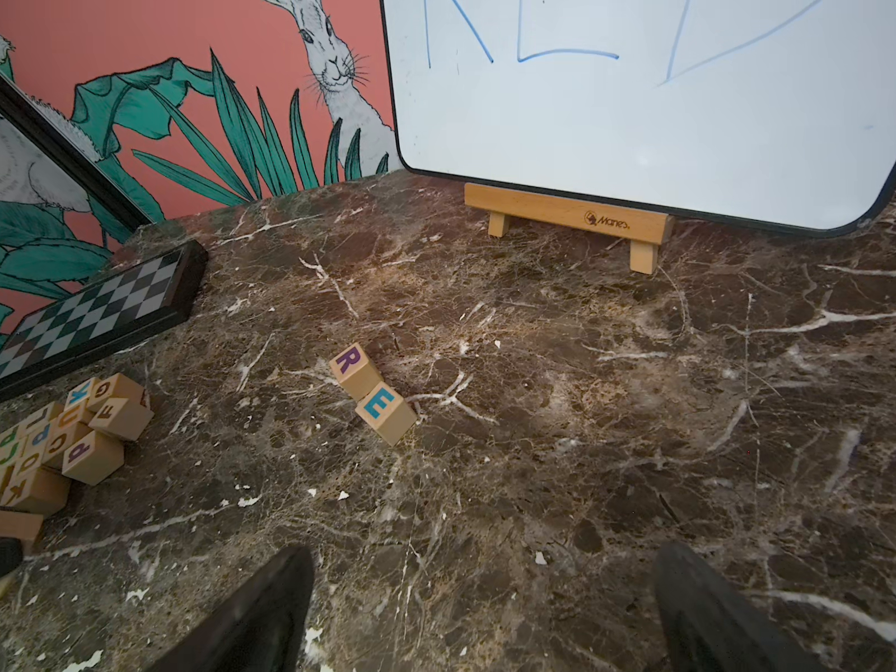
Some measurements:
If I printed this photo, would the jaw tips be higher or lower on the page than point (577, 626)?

The jaw tips are higher in the photo.

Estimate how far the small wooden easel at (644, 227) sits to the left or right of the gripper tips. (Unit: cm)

Estimate: 12 centimeters to the right.

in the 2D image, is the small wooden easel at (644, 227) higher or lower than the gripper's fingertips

In the 2D image, the small wooden easel at (644, 227) appears higher than the gripper's fingertips.

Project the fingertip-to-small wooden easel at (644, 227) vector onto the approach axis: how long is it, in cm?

The small wooden easel at (644, 227): 23 centimeters.

